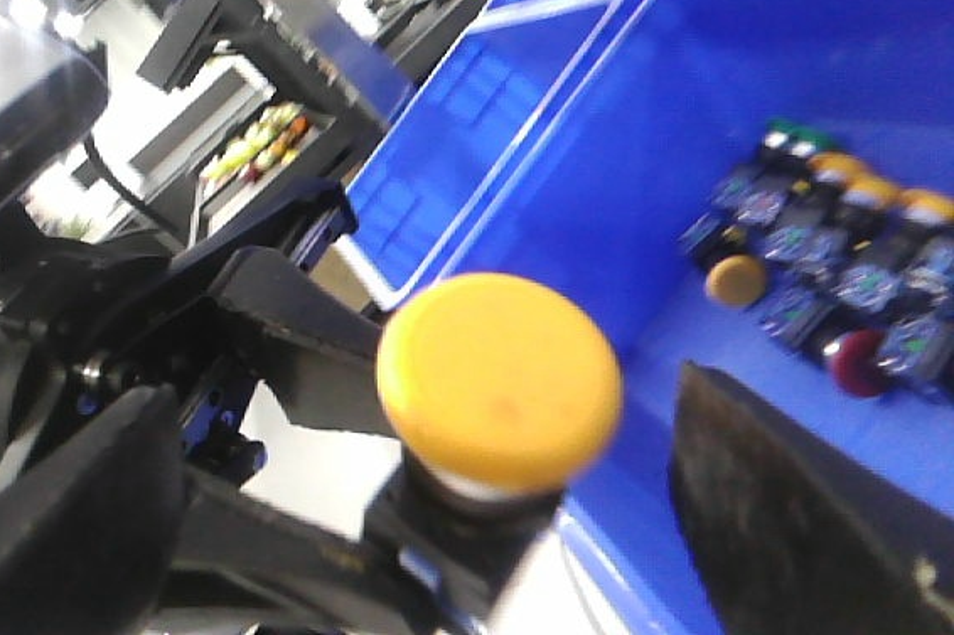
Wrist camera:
the yellow button at <499, 381> grasp width = 1.5 in.
the yellow button at <499, 381> camera range = 5.0 in.
